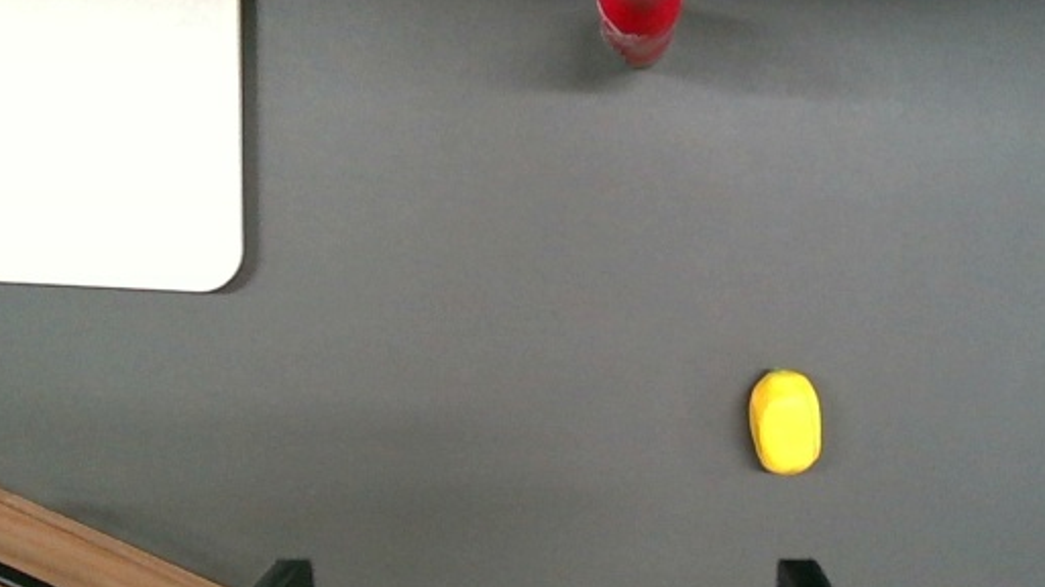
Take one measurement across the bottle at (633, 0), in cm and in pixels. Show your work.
True span ≈ 4.8 cm
Endpoints: (597, 0), (681, 0)
Apparent span = 681 − 597 = 84 px
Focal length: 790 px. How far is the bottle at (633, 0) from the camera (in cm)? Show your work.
Depth = focal length × true span / apparent span = 790 × 4.8 / 84 = 45.1 cm
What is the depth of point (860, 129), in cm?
58.7
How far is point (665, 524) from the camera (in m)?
0.63
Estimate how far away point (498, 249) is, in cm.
60.8
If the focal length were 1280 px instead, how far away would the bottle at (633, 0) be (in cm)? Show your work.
Depth = focal length × true span / apparent span = 1280 × 4.8 / 84 = 73.1 cm
